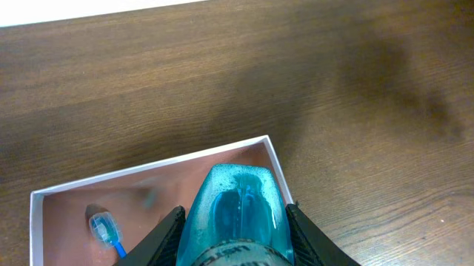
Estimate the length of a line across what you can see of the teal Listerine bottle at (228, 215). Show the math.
Physical size ≈ 3.5 cm
Opposite edges: (189, 215), (285, 215)
Size in pixels = 285 - 189 = 96 px
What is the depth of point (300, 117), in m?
0.340
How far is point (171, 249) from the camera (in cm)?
7.3
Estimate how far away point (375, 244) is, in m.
0.285
